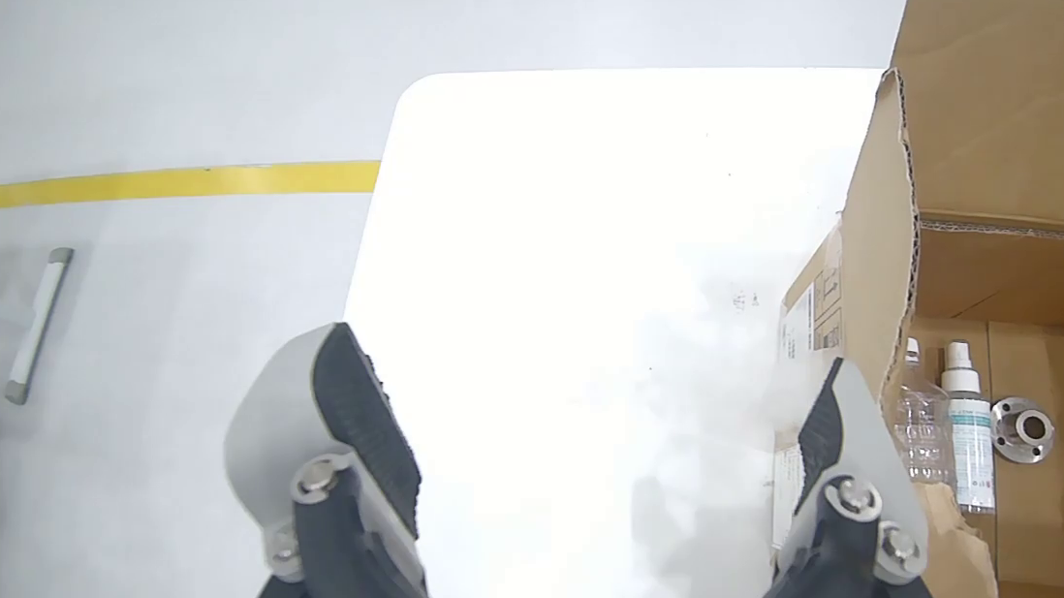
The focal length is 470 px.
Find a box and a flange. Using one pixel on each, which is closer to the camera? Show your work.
Box: pixel (1040, 135), depth ≈ 24.2 cm
Flange: pixel (1025, 431), depth ≈ 37.3 cm
Comparison: 24.2 < 37.3
Closer to the camera: box
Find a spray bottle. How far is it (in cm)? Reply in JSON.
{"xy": [967, 429], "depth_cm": 35.5}
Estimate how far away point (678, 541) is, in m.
0.391
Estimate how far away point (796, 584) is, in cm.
7.2
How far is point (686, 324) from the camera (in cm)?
44.2
